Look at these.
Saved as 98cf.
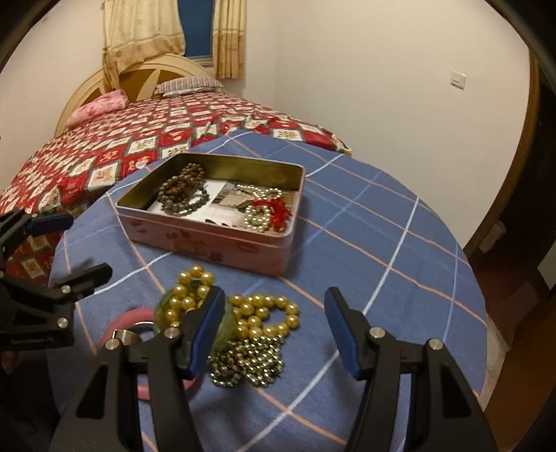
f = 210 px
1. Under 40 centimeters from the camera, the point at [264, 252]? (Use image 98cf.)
Yes.
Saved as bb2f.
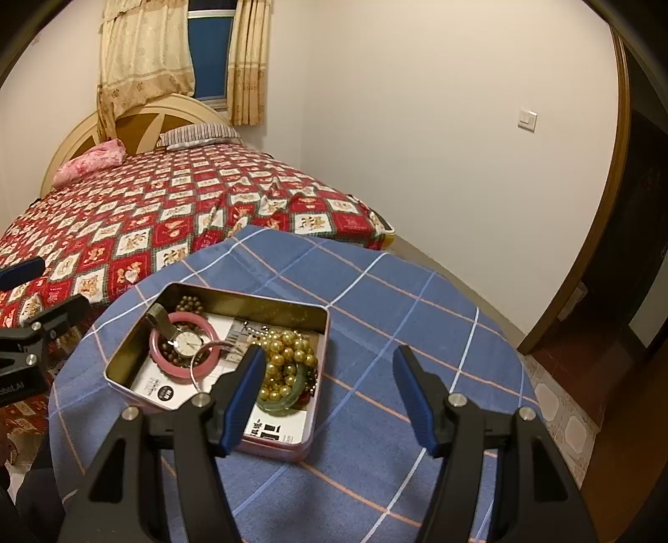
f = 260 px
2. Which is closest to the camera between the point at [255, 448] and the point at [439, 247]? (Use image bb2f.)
point at [255, 448]
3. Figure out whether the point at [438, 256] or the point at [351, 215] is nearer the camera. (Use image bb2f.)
point at [351, 215]
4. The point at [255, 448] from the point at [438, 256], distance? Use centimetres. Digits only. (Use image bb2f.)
146.8
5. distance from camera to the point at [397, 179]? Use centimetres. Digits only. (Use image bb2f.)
148.4
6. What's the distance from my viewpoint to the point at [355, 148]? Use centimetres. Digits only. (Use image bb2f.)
169.8
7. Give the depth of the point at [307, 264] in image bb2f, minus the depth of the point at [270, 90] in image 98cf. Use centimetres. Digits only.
-173.5
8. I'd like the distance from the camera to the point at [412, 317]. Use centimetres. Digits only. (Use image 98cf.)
16.3
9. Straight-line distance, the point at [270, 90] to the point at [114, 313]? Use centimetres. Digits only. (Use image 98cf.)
270.2
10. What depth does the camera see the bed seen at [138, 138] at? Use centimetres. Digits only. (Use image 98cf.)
46.4
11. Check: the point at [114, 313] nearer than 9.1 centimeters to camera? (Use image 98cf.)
No.
